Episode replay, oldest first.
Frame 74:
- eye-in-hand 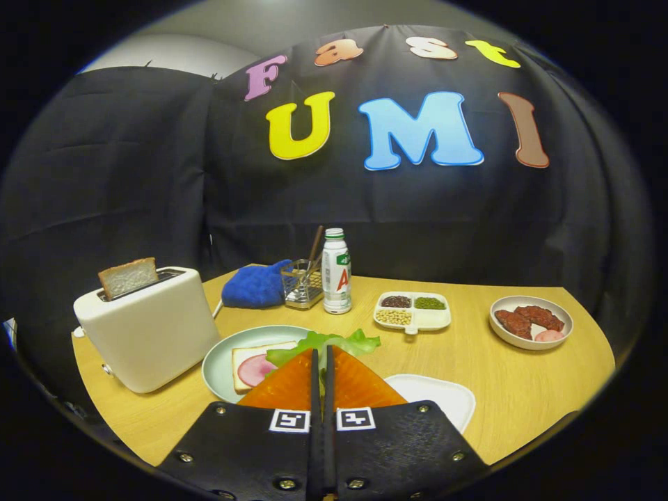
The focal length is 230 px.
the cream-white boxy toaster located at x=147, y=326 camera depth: 20.6 cm
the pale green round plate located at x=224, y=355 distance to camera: 30.1 cm
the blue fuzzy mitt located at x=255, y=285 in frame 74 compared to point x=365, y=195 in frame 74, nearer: The blue fuzzy mitt located at x=255, y=285 in frame 74
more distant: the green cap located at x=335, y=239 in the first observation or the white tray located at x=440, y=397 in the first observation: The green cap
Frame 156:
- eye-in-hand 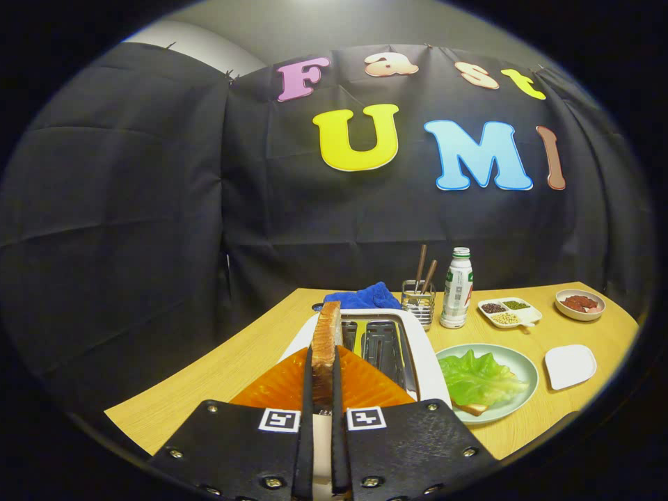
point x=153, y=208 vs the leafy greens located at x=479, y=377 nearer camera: The leafy greens located at x=479, y=377
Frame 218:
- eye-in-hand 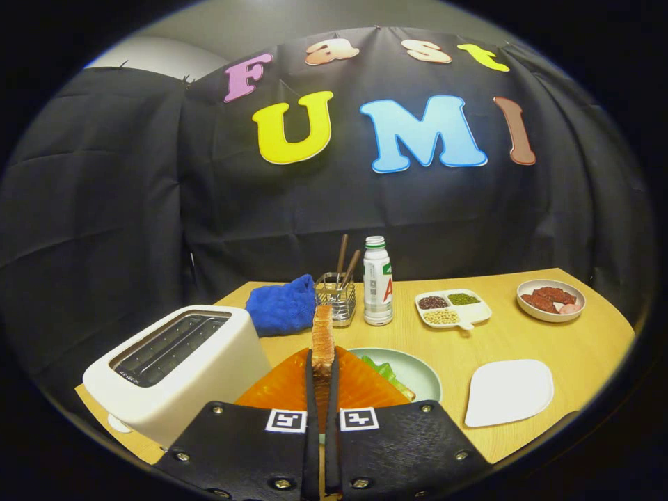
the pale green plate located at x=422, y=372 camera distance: 25.7 cm
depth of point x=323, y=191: 70.5 cm
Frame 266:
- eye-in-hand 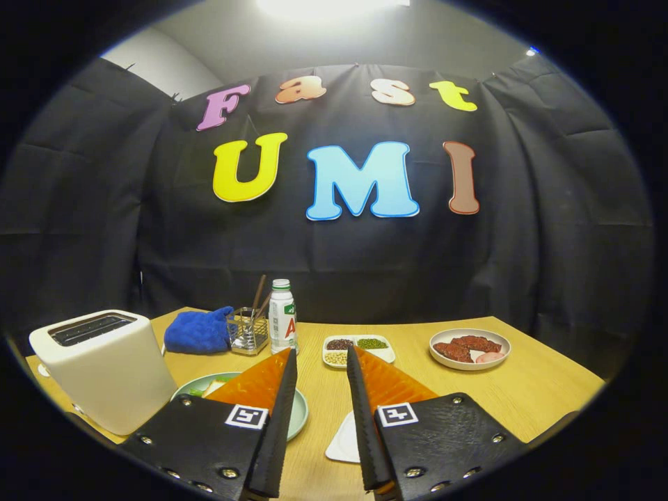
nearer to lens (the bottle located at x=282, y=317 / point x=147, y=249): The bottle located at x=282, y=317
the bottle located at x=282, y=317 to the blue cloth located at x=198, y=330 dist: 21.1 cm
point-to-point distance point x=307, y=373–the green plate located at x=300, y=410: 15.3 cm
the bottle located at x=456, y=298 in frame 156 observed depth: 43.7 cm
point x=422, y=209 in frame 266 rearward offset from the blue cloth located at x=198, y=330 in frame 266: 25.8 cm
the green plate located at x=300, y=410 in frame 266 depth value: 24.5 cm
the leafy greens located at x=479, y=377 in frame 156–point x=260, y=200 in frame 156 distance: 91.0 cm
